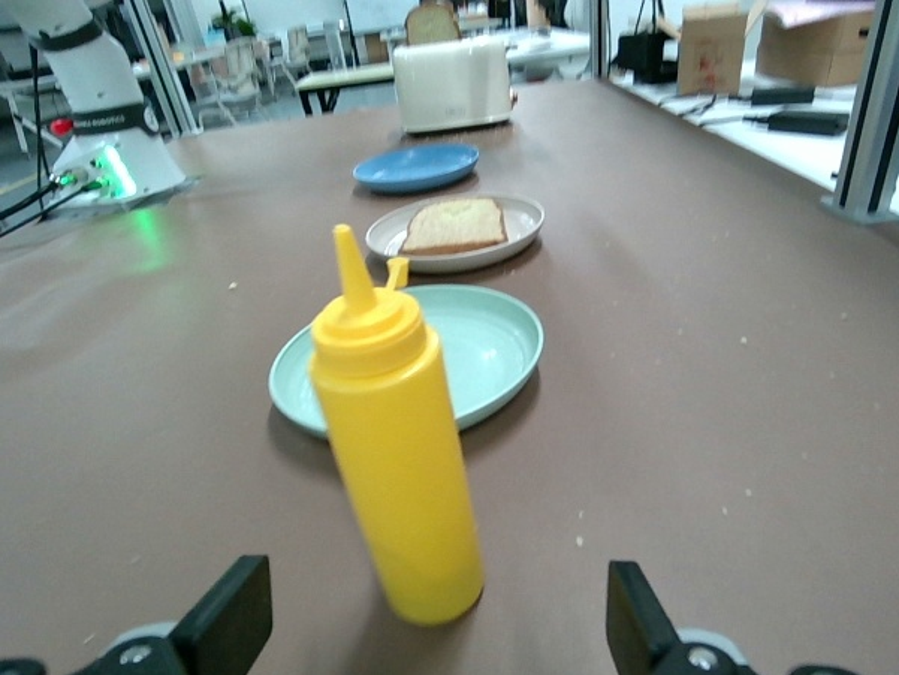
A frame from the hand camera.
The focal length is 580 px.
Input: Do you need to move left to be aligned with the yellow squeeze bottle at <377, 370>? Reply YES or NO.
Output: YES
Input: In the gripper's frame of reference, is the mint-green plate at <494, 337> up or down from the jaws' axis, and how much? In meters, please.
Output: It's 0.044 m up.
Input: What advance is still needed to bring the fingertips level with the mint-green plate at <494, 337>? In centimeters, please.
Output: Roughly 29.9 cm ahead of the tips.
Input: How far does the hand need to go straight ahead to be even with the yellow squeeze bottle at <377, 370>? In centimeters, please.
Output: Still 3.0 cm.
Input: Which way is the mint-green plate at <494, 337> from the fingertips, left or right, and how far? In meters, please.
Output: About 0.023 m right, I think.
